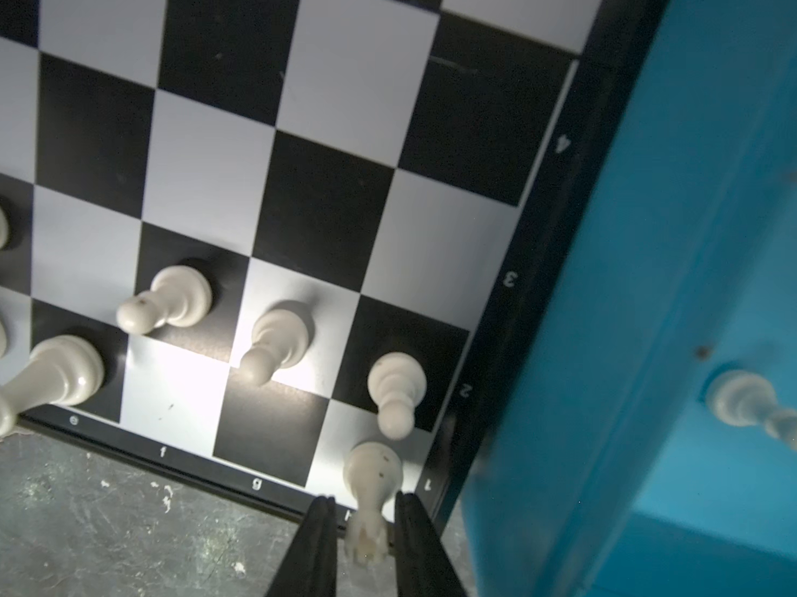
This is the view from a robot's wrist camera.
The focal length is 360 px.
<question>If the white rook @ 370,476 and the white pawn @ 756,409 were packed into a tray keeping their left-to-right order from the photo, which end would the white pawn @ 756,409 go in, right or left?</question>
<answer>right</answer>
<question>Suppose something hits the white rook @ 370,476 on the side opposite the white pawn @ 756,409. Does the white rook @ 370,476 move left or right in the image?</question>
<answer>right</answer>
